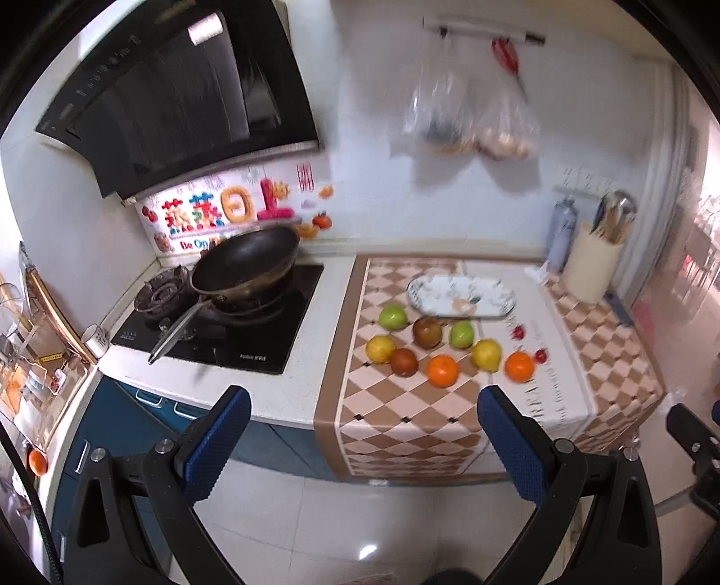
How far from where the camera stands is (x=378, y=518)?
0.896 m

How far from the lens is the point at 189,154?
1.620ft

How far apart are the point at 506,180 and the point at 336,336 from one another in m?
0.645

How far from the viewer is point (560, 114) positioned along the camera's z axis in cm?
47.4

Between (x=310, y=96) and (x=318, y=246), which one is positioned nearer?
(x=310, y=96)

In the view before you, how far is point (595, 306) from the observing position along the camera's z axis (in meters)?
0.611

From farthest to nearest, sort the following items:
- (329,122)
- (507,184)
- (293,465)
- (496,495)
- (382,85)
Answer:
1. (496,495)
2. (293,465)
3. (507,184)
4. (329,122)
5. (382,85)

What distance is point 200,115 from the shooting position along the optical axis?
0.415 meters

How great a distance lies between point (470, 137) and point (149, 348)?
1.057 metres

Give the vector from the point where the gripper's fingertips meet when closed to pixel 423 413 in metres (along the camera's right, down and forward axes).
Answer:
(0.110, 0.159, 0.336)

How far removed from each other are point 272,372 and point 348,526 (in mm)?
843

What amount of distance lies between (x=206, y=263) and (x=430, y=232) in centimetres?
67.8

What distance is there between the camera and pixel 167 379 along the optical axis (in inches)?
21.84

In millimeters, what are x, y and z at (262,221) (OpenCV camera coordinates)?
(-336, -284, 850)

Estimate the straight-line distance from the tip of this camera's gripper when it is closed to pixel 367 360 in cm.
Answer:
44.6

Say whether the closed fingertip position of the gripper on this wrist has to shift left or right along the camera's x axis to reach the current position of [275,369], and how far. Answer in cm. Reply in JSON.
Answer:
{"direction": "left", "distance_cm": 18.8}

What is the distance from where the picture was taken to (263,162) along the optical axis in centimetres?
70.8

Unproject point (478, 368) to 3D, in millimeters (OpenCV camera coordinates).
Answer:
(238, 127, 526)

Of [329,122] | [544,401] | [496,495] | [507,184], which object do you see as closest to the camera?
[544,401]

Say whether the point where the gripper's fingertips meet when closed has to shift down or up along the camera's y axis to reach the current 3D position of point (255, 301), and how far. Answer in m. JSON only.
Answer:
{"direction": "up", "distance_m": 0.048}

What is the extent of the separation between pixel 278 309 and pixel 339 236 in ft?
1.049

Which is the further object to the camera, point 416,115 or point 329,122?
point 329,122

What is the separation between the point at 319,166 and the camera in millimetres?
710

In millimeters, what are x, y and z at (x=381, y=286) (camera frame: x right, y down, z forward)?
(51, -55, 753)

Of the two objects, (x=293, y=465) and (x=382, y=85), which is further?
(x=293, y=465)

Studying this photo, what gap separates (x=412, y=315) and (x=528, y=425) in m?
0.580

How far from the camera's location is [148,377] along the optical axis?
1.832 feet
